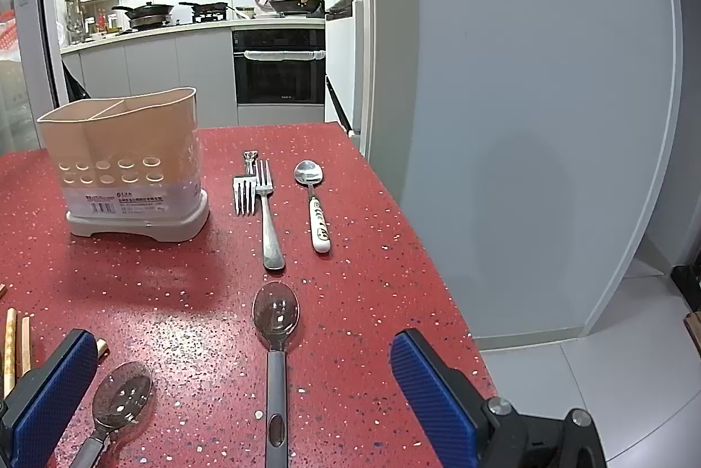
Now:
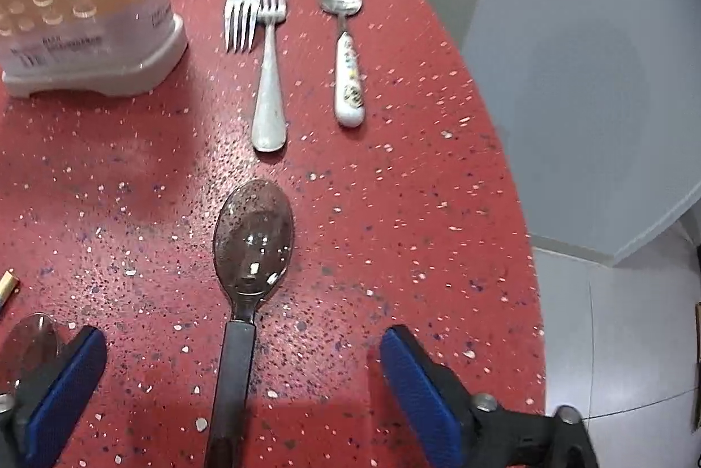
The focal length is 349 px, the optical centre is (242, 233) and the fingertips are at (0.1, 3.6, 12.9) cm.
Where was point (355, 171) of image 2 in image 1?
[329, 276]
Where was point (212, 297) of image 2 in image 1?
[255, 346]
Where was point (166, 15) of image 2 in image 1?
[199, 188]
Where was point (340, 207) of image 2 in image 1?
[323, 295]
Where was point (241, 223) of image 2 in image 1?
[268, 302]
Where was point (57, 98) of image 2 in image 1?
[117, 239]
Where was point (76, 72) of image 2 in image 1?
[138, 221]
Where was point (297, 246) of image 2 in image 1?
[301, 315]
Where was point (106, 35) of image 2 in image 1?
[166, 197]
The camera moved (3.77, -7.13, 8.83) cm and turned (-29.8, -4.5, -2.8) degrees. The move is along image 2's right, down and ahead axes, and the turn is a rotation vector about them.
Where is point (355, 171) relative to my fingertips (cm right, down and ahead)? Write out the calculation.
In image 1: (329, 276)
Lens distortion: small
With the camera's turn undone = (329, 276) rotated by (29.8, 4.5, 2.8) degrees = (369, 91)
Disparity in y = 91 - 171 = -80 px
Pixels from centre = 91 - 233 = -142 px
Depth = (focal length * move down - pixels from centre * move ahead) / disparity = (349 * (-7.13) - (-142) * 8.83) / (-80) = (-2488.37 - (-1253.86)) / (-80) = -1234.51 / (-80) = 15.4 cm
Right of the camera ≈ 5.2 cm
Down from the camera ≈ -2.9 cm
Offset = (right, down, depth) - fingertips = (5.2, -2.9, 15.4) - (0.1, 3.6, 12.9) = (5.1, -6.5, 2.5) cm
Between the fingers? no
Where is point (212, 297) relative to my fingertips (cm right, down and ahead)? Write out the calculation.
In image 1: (255, 346)
Lens distortion: small
With the camera's turn undone = (255, 346) rotated by (29.8, 4.5, 2.8) degrees = (281, 161)
Disparity in y = 161 - 297 = -136 px
Pixels from centre = 161 - 233 = -72 px
Depth = (focal length * move down - pixels from centre * move ahead) / disparity = (349 * (-7.13) - (-72) * 8.83) / (-136) = (-2488.37 - (-635.76)) / (-136) = -1852.61 / (-136) = 13.6 cm
Right of the camera = (x - centre x) * depth / focal length = (212 - 242) * 13.6 / 349 = -1.2 cm
Down from the camera = (y - centre y) * depth / focal length = (297 - 233) * 13.6 / 349 = 2.5 cm
Offset = (right, down, depth) - fingertips = (-1.2, 2.5, 13.6) - (0.1, 3.6, 12.9) = (-1.3, -1.1, 0.7) cm
Between the fingers? maybe
